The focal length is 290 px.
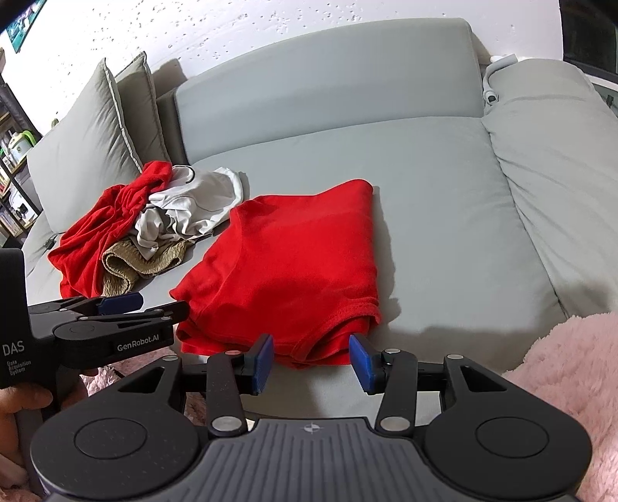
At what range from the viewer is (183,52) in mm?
670

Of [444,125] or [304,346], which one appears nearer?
[304,346]

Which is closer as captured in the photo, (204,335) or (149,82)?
(204,335)

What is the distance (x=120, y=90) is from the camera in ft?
2.006

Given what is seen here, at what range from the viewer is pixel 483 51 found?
501 mm

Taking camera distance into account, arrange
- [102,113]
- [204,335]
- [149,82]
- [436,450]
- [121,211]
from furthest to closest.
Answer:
[149,82] → [102,113] → [121,211] → [204,335] → [436,450]

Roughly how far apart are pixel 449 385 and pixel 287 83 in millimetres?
747

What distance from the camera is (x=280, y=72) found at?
601 mm

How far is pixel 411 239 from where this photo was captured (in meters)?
0.326

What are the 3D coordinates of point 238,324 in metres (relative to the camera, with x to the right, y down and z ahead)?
(-0.071, 0.049, 0.262)

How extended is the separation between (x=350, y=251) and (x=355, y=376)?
127 mm

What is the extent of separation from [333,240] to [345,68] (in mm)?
506

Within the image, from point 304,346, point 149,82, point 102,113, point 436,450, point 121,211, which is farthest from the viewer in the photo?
point 149,82

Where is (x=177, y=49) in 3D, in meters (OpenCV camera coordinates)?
(-0.453, -0.737, 0.661)

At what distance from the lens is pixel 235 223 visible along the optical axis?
0.353 metres

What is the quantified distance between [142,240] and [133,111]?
0.595m

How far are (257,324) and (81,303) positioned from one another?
16.7 cm

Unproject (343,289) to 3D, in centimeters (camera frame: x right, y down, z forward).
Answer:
(2.5, 1.5, 24.7)

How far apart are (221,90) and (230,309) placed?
0.703 metres

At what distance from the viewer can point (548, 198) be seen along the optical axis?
0.929ft

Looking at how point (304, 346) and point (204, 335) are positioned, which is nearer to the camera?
point (304, 346)

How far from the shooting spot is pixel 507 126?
1.288 ft

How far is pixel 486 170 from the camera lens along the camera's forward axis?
39.2 cm
